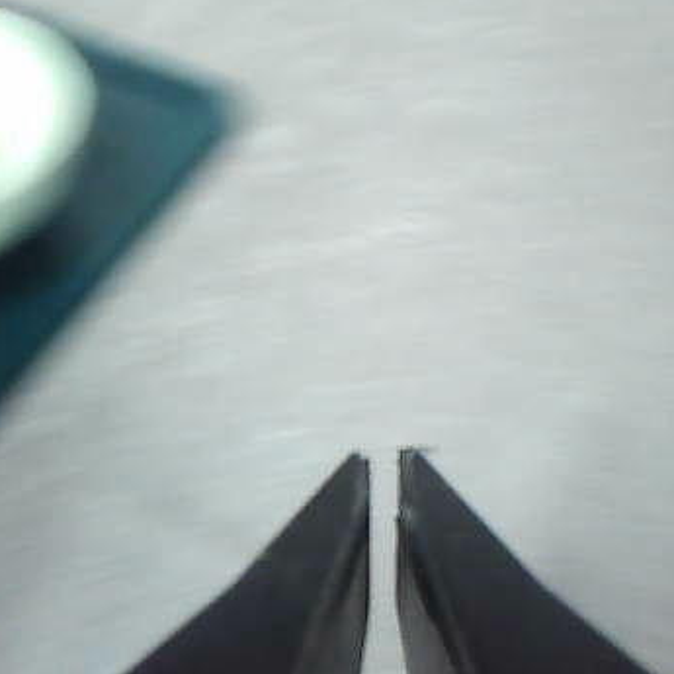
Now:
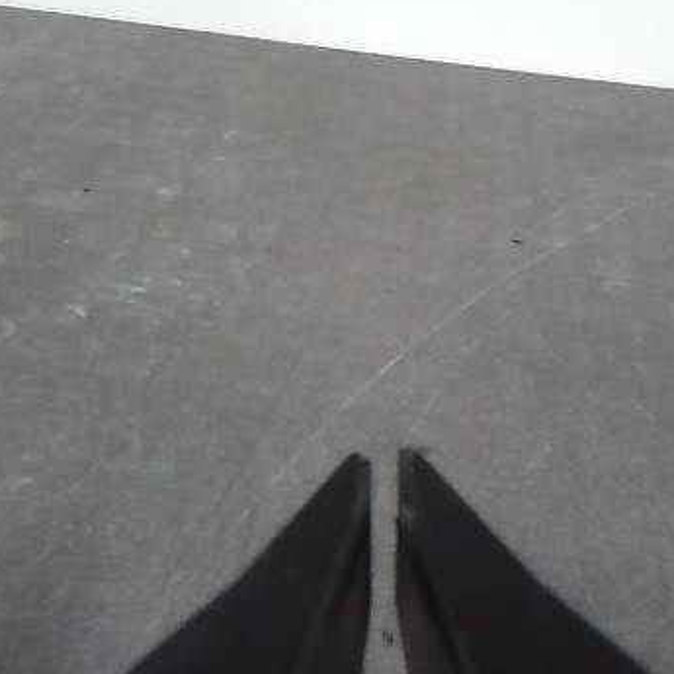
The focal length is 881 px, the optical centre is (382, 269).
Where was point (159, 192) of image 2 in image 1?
[434, 104]
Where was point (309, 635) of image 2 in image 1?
on the gripper
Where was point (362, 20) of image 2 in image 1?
out of view
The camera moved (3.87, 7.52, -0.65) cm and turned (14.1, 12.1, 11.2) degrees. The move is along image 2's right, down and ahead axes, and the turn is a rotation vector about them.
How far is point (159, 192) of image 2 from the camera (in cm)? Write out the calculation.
Same point in image 1: (434, 104)
Lens distortion: small
With the camera's turn undone = (434, 104) rotated by (-14.1, -12.1, -11.2) degrees = (236, 333)
Disparity in y = 333 - 192 = 141 px
Pixels from centre = 333 - 269 = 64 px
Depth = (focal length * move down - pixels from centre * move ahead) / disparity = (881 * 7.52 - 64 * (-0.65)) / 141 = (6625.12 - (-41.6)) / 141 = 6666.72 / 141 = 47.3 cm
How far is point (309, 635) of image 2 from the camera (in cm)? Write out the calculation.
Same point in image 1: it moves with the camera, so can't triangulate
Depth ~ 7.8 cm
